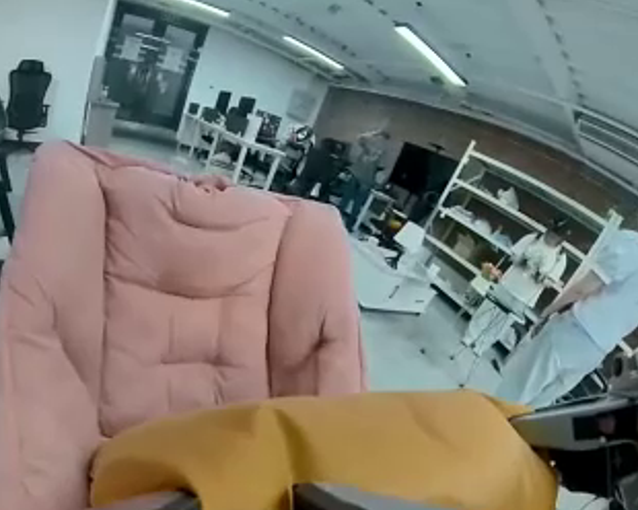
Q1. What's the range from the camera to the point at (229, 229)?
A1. I'd say 2.0 ft.

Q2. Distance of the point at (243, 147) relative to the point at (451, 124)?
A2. It's about 10.5 ft.

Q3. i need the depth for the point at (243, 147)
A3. Somewhere near 13.2 ft.

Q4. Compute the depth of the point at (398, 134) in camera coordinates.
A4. The depth is 17.8 ft.

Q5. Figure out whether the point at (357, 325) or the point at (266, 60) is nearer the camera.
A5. The point at (357, 325), I think.

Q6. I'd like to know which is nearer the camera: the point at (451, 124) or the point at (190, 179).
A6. The closer one is the point at (190, 179).

